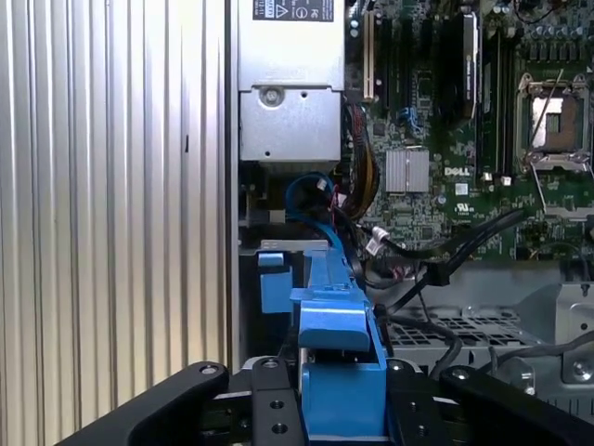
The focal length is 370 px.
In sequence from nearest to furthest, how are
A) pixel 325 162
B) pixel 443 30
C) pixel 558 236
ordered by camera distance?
pixel 325 162, pixel 443 30, pixel 558 236

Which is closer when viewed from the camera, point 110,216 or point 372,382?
point 372,382

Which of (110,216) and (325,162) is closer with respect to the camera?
(325,162)

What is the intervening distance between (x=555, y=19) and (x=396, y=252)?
311 mm

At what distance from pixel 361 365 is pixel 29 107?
0.441 m

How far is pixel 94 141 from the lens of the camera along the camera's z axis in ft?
1.265

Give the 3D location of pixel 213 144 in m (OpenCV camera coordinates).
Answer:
(-0.091, -0.088, 0.393)

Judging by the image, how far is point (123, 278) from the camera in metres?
0.391

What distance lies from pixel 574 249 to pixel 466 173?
14.2 centimetres

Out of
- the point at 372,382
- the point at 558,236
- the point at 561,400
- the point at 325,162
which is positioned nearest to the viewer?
the point at 372,382

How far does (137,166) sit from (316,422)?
356mm

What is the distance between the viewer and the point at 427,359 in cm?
30.3

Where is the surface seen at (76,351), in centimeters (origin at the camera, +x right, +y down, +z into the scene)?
(-24.0, 13.5, 39.4)

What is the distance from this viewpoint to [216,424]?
104mm

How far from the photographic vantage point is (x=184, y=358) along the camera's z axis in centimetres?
39.7

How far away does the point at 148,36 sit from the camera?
384mm

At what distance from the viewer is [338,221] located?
0.302m

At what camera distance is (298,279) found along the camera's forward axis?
0.820 ft

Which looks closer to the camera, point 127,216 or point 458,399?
point 458,399

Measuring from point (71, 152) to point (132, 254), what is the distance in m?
0.125

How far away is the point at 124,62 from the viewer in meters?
0.384

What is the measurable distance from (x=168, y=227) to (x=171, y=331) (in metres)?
0.113

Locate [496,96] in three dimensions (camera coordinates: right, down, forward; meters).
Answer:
(0.191, -0.126, 0.350)
